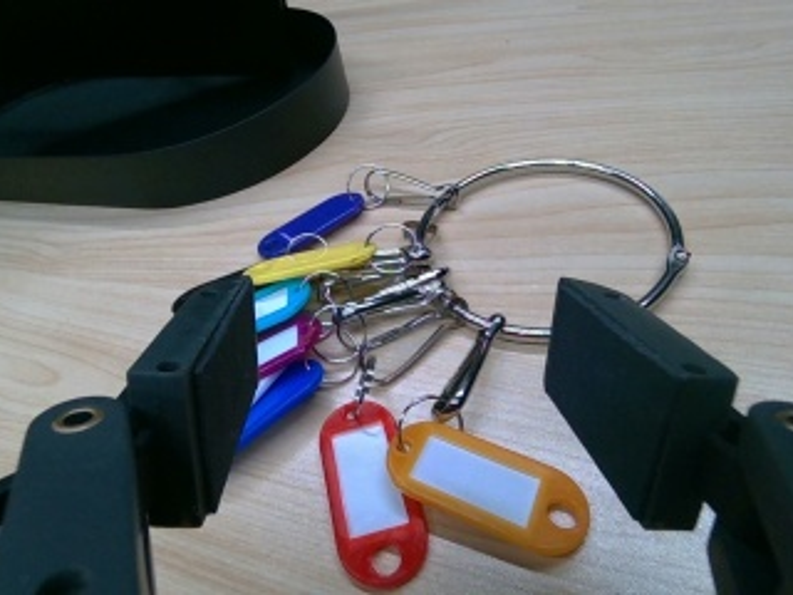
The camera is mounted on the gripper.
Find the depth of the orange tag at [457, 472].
roughly 0.127 m
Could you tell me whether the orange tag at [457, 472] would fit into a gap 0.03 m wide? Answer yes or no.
yes
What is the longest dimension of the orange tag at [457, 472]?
roughly 0.047 m
